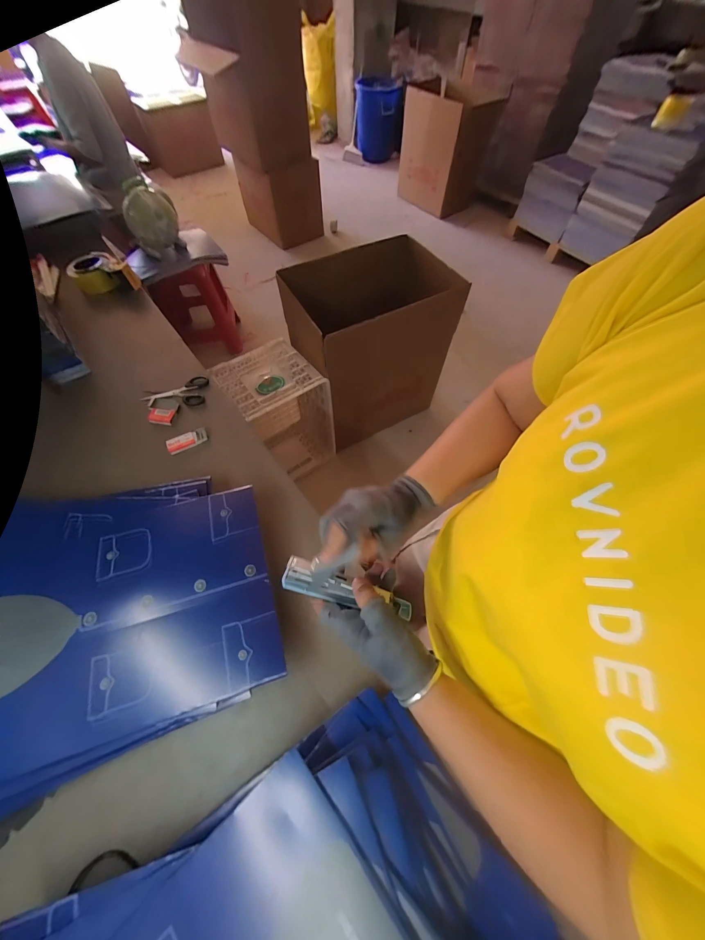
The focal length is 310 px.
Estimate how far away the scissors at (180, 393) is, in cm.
70.6
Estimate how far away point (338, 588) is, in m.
0.34
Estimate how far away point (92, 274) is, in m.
0.81
